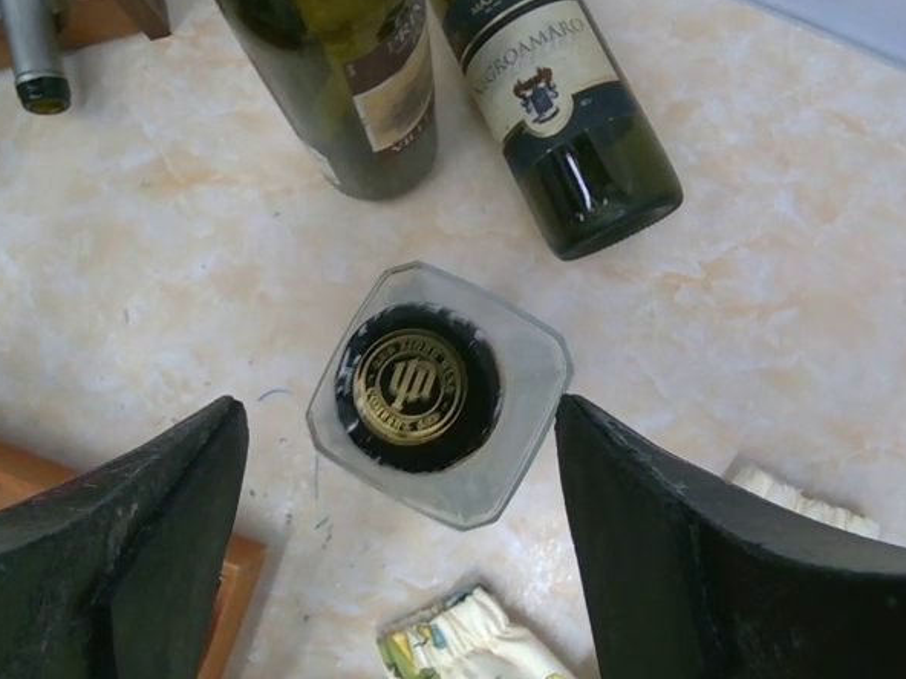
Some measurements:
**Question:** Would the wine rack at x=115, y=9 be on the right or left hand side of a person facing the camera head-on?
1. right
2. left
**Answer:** 1.

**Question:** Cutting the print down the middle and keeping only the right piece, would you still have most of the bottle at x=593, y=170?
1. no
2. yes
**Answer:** 2.

